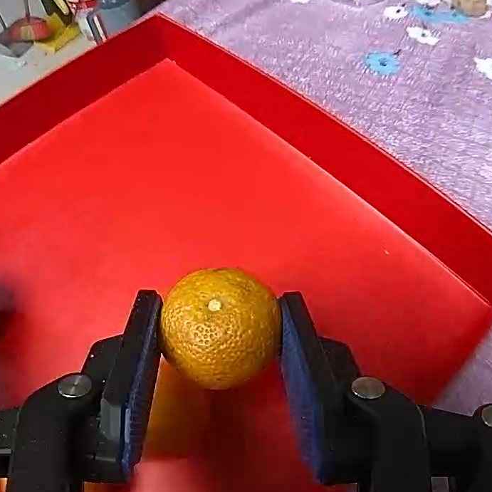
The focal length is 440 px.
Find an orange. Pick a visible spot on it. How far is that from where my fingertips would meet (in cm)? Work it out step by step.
Where the fingertips would meet: pixel (218, 309), depth ≈ 12.9 cm
Orange: pixel (219, 326), depth ≈ 10.1 cm
Forward = object depth - fingertip depth = 10.1 - 12.9 = -2.8 cm
Right of the fingertips ≈ 0.0 cm
Down from the fingertips ≈ -0.4 cm
Distance = √(forward² + right² + down²) = √((-2.8)² + 0.0² + (-0.4)²) = 2.8 cm
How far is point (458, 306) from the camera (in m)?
0.145
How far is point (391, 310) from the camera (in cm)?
15.1
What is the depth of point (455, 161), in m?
0.191
